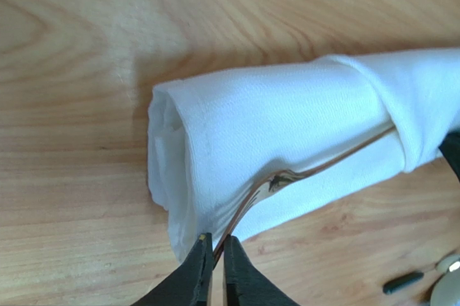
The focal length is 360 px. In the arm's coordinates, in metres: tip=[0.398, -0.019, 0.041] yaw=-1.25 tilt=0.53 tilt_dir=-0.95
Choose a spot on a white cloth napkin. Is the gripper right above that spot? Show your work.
White cloth napkin: at (248, 121)
Where the gripper would land: (182, 192)
Offset right in the picture ≈ 0.019 m
Offset up in the picture ≈ 0.045 m
Picture right, in the arm's axes = (cos(yaw), sin(yaw)) = (cos(-1.25), sin(-1.25)) = (0.315, -0.949)
Picture up, in the arm's axes = (-sin(yaw), cos(yaw)) = (0.949, 0.315)
Move = offset right × picture right + offset up × picture up = 0.019 × (0.315, -0.949) + 0.045 × (0.949, 0.315) = (0.049, -0.004) m
Goal = tip + move = (0.398, -0.019) + (0.049, -0.004) = (0.447, -0.023) m
Length of the move = √(0.049² + (-0.004)²) = 0.049 m
Lined up (within 0.02 m)? 0.049 ≥ 0.02, so no
